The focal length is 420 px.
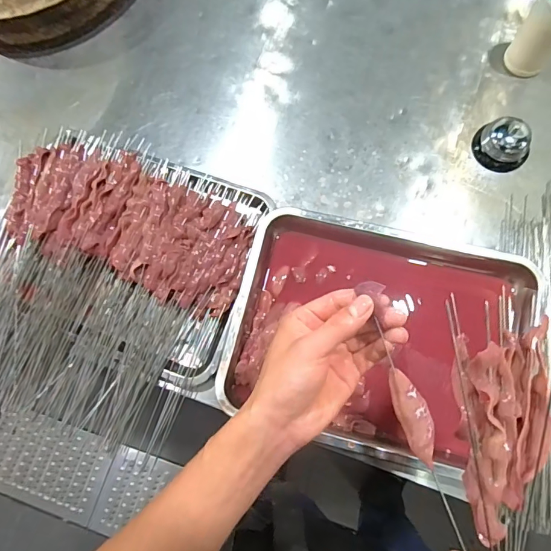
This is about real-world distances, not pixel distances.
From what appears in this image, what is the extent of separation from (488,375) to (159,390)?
0.40 m

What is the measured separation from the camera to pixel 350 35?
2.244ft

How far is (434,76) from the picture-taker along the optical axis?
0.66 metres

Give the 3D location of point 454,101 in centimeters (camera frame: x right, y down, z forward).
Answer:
(28.4, -27.7, 64.2)

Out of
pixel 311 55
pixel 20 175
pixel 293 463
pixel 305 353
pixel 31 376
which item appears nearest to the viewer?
pixel 305 353

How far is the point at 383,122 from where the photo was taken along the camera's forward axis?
0.65 metres

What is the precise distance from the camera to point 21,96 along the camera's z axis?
0.70 meters

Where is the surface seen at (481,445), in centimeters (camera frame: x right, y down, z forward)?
(15.9, 13.0, 31.9)

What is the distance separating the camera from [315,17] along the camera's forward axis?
2.293 feet

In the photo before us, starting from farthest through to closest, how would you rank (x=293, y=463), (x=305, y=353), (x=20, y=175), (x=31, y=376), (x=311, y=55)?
1. (x=293, y=463)
2. (x=311, y=55)
3. (x=20, y=175)
4. (x=31, y=376)
5. (x=305, y=353)

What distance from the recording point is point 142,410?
0.55 meters

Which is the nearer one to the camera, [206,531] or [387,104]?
[206,531]

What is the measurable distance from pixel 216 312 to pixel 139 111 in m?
0.37

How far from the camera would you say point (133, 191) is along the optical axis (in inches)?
22.45

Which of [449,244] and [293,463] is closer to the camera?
[449,244]

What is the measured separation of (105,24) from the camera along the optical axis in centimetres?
72.3

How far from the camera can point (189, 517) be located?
30.0 centimetres

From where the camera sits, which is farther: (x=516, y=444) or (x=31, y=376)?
(x=31, y=376)

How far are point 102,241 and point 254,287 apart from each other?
0.21 meters

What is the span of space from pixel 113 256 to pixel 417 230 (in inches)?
16.99

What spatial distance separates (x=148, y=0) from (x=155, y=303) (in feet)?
1.83

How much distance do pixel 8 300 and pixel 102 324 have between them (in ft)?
0.46

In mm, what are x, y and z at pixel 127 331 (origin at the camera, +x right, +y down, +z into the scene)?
(-197, 72, 566)
